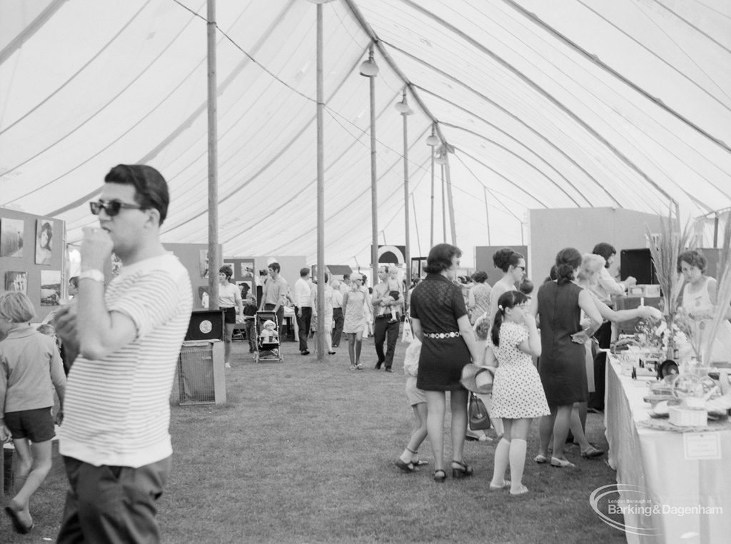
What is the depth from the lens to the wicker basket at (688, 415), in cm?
298.0
